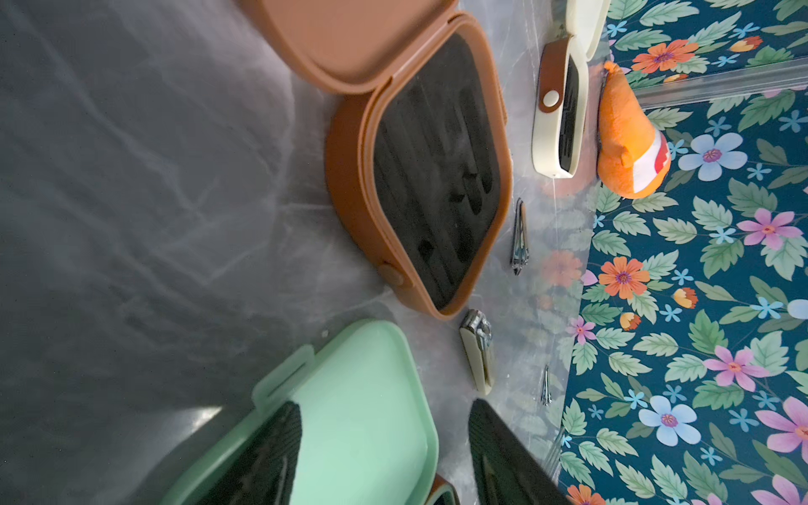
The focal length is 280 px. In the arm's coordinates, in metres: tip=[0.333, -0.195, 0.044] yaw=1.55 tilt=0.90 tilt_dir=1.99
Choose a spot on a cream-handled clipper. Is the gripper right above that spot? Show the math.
Cream-handled clipper: at (478, 350)
Spot straight below the gripper: (339, 382)
Gap right in the picture: about 0.119 m
Gap up in the picture: about -0.028 m, ignoring height (the point only appears above the landing spot because of the viewpoint)
Picture right, in the arm's axes = (cos(yaw), sin(yaw)) = (cos(1.55), sin(1.55)) = (0.021, 1.000)
Picture up, in the arm's axes = (-sin(yaw), cos(yaw)) = (-1.000, 0.021)
Move = gap right * picture right + gap up * picture up = 0.119 * (0.021, 1.000) + (-0.028) * (-1.000, 0.021) = (0.030, 0.118) m
Goal = tip + move = (0.333, -0.195) + (0.030, 0.118) = (0.363, -0.077) m
Distance to move = sqrt(0.030^2 + 0.118^2) = 0.122 m
Lined up (within 0.02 m)? 0.122 >= 0.02, so no
